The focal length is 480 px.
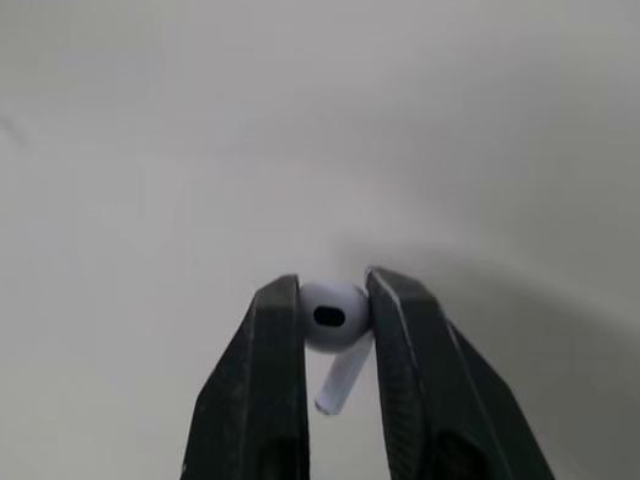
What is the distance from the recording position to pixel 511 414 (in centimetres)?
6.6

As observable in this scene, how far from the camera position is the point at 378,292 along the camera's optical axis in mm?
93

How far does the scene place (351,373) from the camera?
0.11 m

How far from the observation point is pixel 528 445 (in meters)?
0.06

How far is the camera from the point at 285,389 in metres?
0.07

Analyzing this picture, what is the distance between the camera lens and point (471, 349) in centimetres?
7.2

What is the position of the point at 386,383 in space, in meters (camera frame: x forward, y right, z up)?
(0.080, 0.011, -0.024)

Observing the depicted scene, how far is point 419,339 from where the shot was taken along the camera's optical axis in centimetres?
7.2

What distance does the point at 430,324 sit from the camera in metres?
0.07

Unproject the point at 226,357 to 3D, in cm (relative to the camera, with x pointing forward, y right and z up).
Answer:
(7.2, -1.4, -1.8)

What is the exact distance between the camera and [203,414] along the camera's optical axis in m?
0.07

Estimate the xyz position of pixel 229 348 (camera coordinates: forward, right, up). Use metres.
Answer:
(0.074, -0.014, -0.017)
